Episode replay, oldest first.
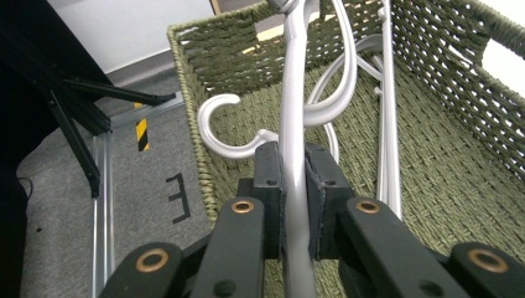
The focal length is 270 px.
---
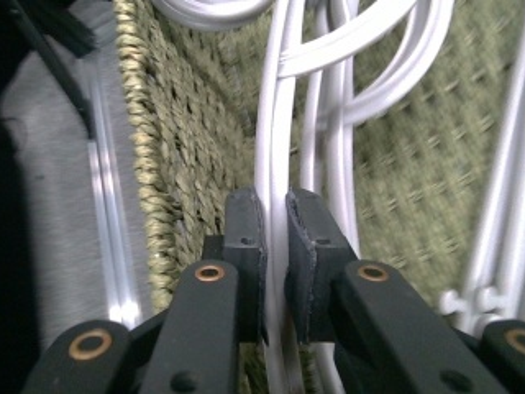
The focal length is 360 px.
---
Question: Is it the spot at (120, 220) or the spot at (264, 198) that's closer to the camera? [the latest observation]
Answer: spot at (264, 198)

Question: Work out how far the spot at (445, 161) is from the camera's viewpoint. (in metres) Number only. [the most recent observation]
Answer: 0.18

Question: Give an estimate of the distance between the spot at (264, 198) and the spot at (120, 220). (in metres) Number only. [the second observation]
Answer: 1.00

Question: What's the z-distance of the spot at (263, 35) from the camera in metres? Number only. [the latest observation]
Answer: 0.23

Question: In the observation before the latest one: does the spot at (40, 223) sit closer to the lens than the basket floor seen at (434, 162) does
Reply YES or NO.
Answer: NO.

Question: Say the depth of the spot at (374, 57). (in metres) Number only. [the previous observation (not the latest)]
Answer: 0.34

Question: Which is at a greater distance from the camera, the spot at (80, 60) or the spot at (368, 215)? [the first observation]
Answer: spot at (80, 60)

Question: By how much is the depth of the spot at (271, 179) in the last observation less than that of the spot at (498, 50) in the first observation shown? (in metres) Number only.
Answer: 0.23

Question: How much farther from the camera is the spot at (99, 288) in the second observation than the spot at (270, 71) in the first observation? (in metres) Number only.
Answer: 0.63

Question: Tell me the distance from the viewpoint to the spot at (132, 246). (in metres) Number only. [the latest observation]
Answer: 0.98

